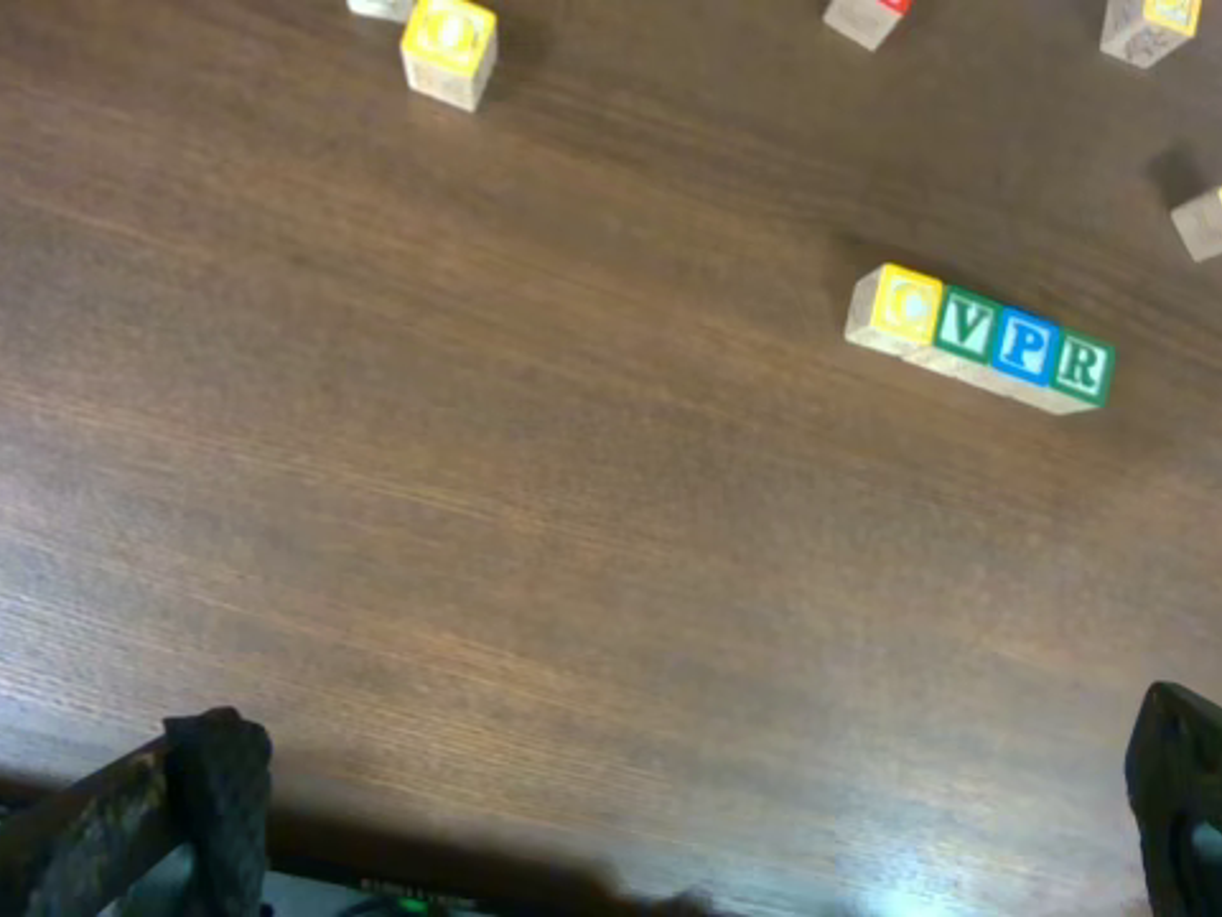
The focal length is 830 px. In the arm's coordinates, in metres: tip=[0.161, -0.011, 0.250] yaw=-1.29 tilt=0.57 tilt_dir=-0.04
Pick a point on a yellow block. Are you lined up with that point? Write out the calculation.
Yellow block: pixel (459, 39)
Going straight down, the gripper lands at: (548, 590)
Offset right in the image ~ -0.043 m
Offset up in the image ~ 0.220 m
Image right, in the arm's axes = (cos(yaw), sin(yaw)) = (cos(-1.29), sin(-1.29)) = (0.277, -0.961)
Image up, in the arm's axes = (-sin(yaw), cos(yaw)) = (0.961, 0.277)
Move = offset right * image right + offset up * image up = -0.043 * (0.277, -0.961) + 0.220 * (0.961, 0.277) = (0.200, 0.102) m
New position = tip + move = (0.161, -0.011) + (0.200, 0.102) = (0.361, 0.091) m
Distance to move = sqrt(0.200**2 + 0.102**2) = 0.225 m
Lined up (within 0.02 m)? 0.225 >= 0.02, so no
